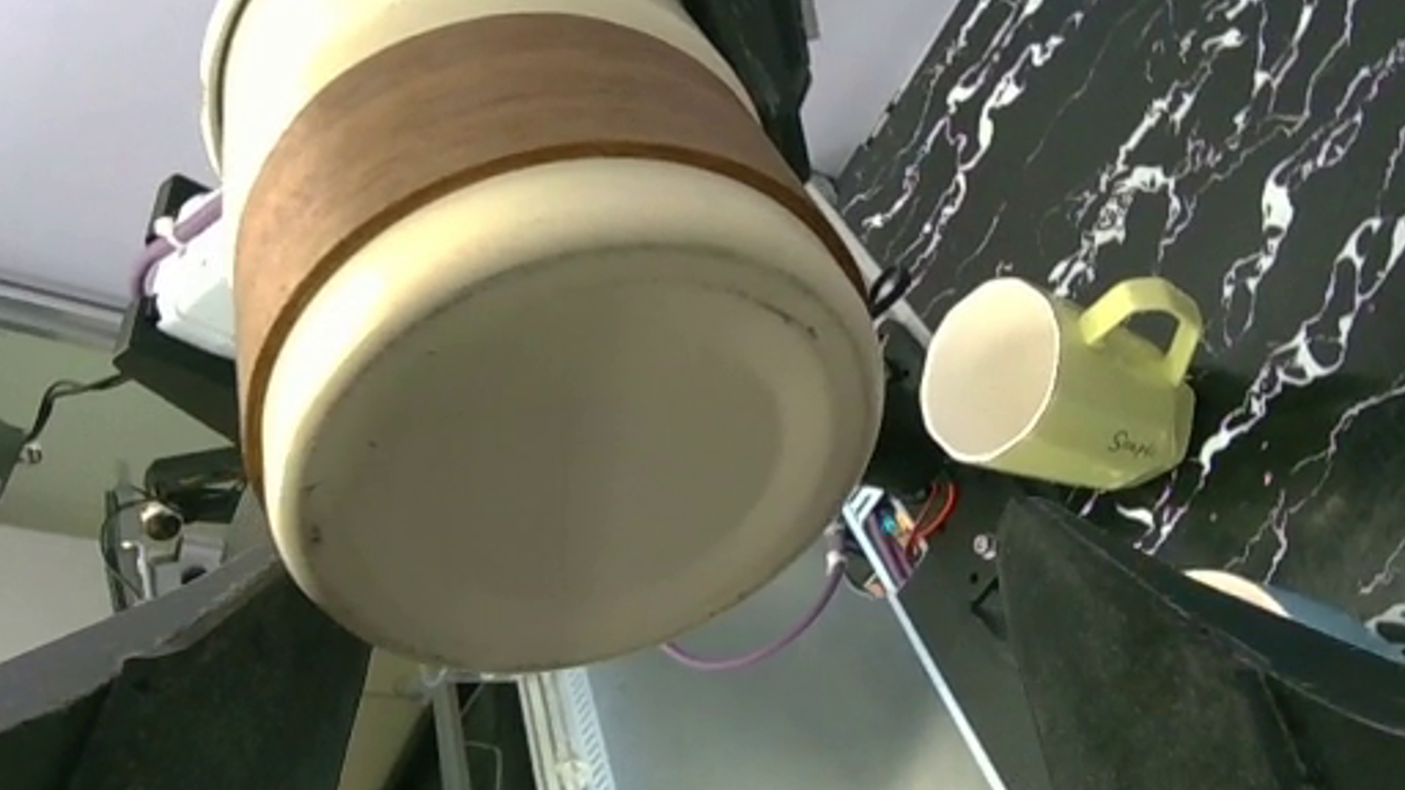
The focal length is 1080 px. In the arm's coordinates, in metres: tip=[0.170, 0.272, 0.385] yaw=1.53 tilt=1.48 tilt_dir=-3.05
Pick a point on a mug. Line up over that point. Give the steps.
Mug: at (1041, 390)
Where the gripper would land: right of the image
Error right in the image ≈ -0.133 m
Error up in the image ≈ 0.168 m
Image right, in the arm's axes = (cos(yaw), sin(yaw)) = (cos(1.53), sin(1.53)) = (0.041, 0.999)
Image up, in the arm's axes = (-sin(yaw), cos(yaw)) = (-0.999, 0.041)
Move = error right · image right + error up · image up = -0.133 · (0.041, 0.999) + 0.168 · (-0.999, 0.041) = (-0.173, -0.126) m
Goal = tip + move = (0.170, 0.272) + (-0.173, -0.126) = (-0.003, 0.146) m
Distance to move = √((-0.173)² + (-0.126)²) = 0.214 m
Already lined up (within 0.02 m)? 0.214 ≥ 0.02, so no
